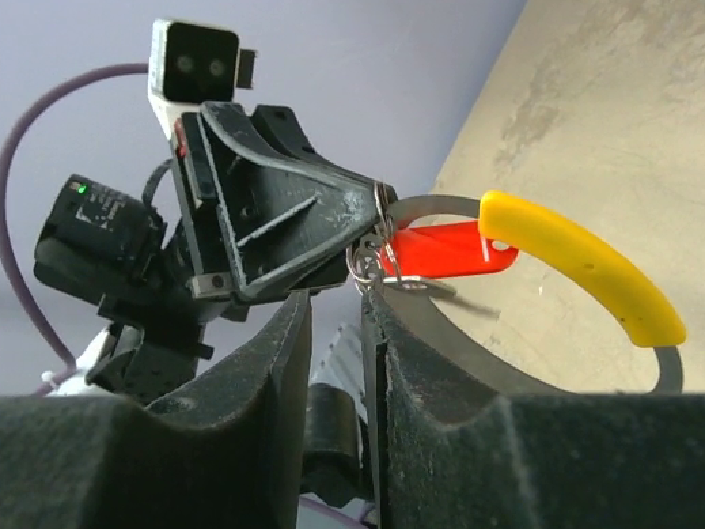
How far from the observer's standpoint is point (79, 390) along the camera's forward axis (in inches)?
14.31

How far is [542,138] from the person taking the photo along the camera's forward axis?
55.7cm

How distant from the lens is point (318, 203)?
0.217m

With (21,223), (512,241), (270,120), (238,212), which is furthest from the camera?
(21,223)

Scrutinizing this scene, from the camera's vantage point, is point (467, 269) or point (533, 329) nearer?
point (467, 269)

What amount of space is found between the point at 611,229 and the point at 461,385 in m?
0.403

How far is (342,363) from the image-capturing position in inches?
29.84

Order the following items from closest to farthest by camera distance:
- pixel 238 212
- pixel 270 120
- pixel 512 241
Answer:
pixel 512 241, pixel 238 212, pixel 270 120

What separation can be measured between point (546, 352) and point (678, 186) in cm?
16.1

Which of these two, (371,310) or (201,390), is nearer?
(201,390)

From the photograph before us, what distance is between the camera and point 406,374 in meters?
0.088

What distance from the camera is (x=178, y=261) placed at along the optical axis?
11.87 inches

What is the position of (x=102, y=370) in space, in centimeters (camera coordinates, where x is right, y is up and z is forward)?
(-16.4, -7.0, 34.6)

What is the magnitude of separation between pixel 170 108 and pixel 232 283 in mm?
105

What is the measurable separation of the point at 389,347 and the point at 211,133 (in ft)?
0.625

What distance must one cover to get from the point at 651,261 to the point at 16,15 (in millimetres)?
671

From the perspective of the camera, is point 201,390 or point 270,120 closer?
point 201,390

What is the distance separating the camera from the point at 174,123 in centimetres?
26.4

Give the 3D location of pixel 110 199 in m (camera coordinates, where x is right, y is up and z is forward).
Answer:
(-0.139, 0.037, 0.301)

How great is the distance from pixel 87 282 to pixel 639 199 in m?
0.400

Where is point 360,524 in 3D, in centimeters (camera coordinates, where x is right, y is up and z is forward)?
(0.7, -23.4, 48.5)

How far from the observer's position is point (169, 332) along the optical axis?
1.104 ft

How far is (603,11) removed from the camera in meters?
0.547
